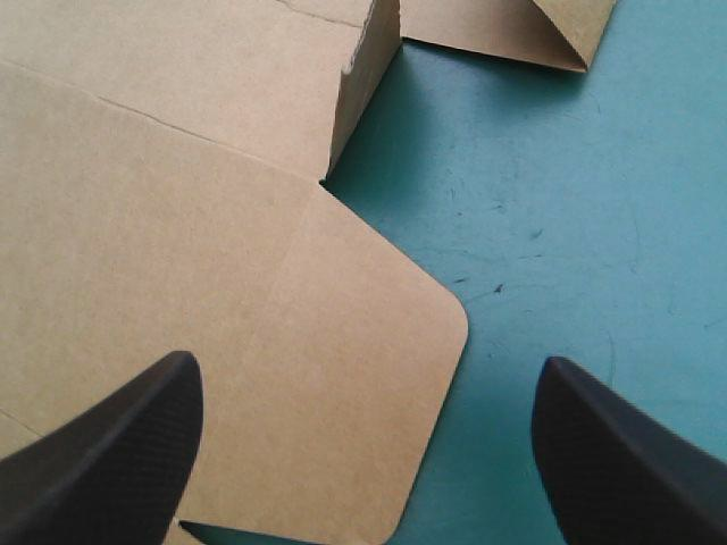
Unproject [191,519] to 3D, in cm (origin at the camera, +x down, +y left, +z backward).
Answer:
(13.6, 8.5, -28.1)

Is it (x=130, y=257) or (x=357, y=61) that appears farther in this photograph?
(x=130, y=257)

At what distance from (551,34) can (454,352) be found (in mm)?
174

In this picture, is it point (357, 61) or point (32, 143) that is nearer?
point (357, 61)

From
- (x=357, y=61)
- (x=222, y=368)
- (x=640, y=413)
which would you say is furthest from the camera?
(x=222, y=368)

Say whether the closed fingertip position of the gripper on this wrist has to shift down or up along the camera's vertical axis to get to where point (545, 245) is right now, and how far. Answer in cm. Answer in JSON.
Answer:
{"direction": "up", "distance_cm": 3.2}

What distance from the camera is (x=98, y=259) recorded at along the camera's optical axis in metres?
0.327

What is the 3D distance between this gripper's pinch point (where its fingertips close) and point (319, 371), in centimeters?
16.7

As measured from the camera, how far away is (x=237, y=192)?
1.044ft

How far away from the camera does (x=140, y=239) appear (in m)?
0.325

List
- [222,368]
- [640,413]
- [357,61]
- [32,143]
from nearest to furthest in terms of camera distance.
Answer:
[640,413] → [357,61] → [222,368] → [32,143]

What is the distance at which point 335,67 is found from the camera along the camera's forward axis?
1.063ft

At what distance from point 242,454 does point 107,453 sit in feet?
0.711

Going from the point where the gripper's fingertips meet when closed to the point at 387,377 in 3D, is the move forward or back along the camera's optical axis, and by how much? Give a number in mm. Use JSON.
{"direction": "forward", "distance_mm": 154}

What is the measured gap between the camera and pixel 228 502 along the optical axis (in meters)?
0.279

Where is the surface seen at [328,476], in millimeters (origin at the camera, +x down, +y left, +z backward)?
(111, 16, -272)

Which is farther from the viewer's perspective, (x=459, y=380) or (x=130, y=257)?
(x=130, y=257)

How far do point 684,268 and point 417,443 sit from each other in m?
0.147

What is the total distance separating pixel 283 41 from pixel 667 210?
0.749 feet

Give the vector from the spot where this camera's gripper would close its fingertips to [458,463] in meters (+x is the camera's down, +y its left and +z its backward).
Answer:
(0.069, -0.043, -0.139)

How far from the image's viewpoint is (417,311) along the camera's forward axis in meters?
0.281

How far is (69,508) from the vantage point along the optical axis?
0.232 ft

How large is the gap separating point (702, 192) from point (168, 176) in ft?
0.922

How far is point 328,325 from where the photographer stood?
289 mm

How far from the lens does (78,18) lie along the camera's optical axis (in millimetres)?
372

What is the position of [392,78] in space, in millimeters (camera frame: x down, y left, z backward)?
(-94, -17, -315)

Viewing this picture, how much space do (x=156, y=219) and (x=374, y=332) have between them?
0.145 metres
